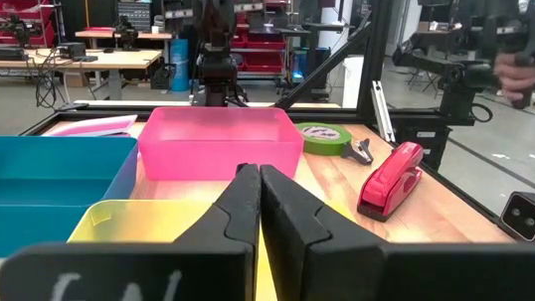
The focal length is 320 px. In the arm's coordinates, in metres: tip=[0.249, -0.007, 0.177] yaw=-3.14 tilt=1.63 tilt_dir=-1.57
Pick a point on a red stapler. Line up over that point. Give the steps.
Red stapler: at (391, 182)
Spot straight below the gripper: below the image
Error right in the image ≈ 0.202 m
Error up in the image ≈ 0.280 m
Image right, in the arm's axes = (cos(yaw), sin(yaw)) = (cos(-3.14), sin(-3.14)) = (-1.000, -0.002)
Image up, in the arm's axes = (-sin(yaw), cos(yaw)) = (0.002, -1.000)
Move = error right * image right + error up * image up = 0.202 * (-1.000, -0.002) + 0.280 * (0.002, -1.000) = (-0.201, -0.280) m
Target = tip + move = (0.249, -0.007) + (-0.201, -0.280) = (0.048, -0.287) m
Length of the move = sqrt((-0.201)^2 + (-0.280)^2) = 0.345 m
Lined up already (within 0.02 m)? 0.345 >= 0.02, so no
